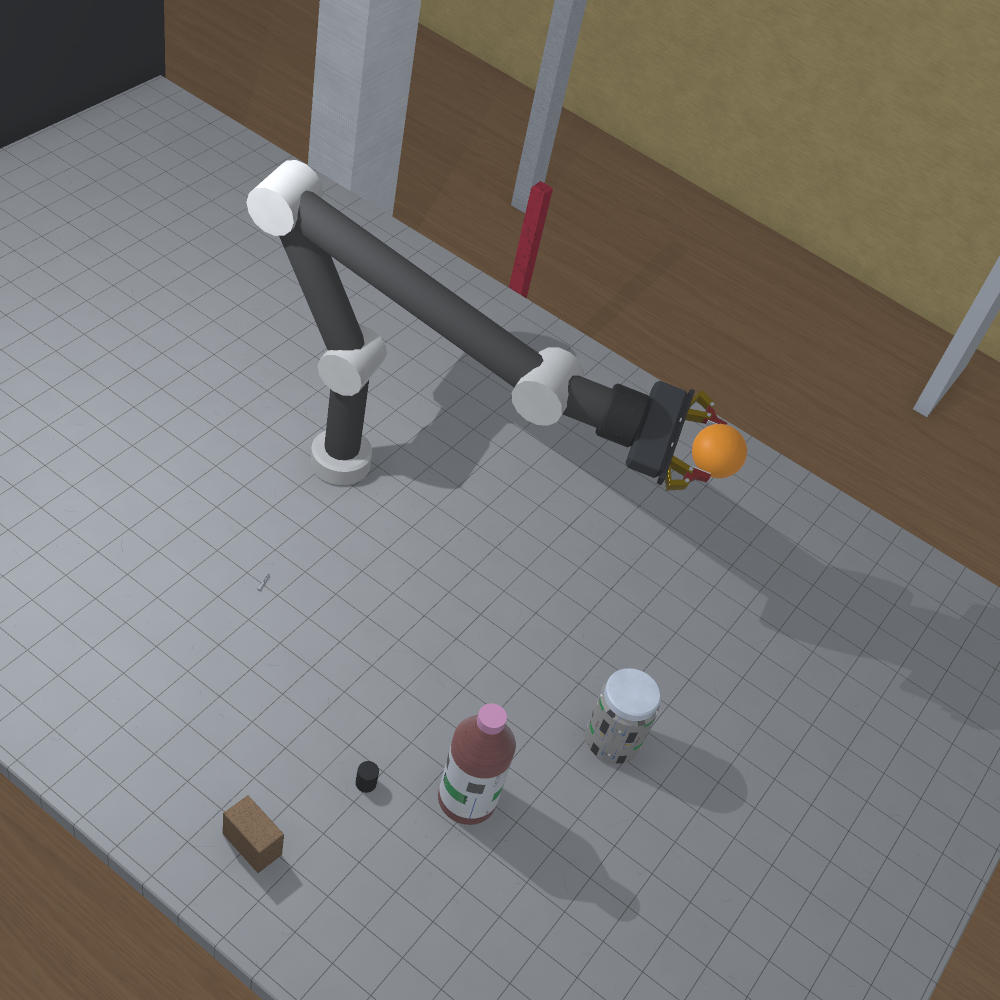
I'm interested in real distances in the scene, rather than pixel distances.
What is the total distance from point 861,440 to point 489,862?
7.128 feet

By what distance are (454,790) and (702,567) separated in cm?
53.5

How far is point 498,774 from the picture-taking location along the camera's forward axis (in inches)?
55.93

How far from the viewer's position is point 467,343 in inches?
59.42

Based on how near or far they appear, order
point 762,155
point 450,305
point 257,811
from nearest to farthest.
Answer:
point 257,811
point 450,305
point 762,155

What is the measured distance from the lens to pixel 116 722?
150.4 centimetres

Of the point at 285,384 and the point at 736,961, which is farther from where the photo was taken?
the point at 285,384

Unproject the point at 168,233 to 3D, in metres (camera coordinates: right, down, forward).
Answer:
(-0.523, -0.420, 2.082)

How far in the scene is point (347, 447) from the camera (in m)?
1.76

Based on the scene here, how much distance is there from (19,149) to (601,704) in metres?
1.37

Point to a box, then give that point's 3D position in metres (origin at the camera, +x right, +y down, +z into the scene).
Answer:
(253,833), at (-0.260, 0.351, 1.391)

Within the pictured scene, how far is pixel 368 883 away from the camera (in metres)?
1.43

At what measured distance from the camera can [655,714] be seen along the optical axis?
152.6cm

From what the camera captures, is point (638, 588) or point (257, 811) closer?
point (257, 811)

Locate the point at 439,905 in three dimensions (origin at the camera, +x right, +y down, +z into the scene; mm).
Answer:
(-65, 438, 1426)

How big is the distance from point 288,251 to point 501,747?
24.99 inches

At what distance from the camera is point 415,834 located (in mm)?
1476

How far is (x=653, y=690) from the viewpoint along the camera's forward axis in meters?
1.52

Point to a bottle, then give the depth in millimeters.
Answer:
(477, 766), 1403 millimeters
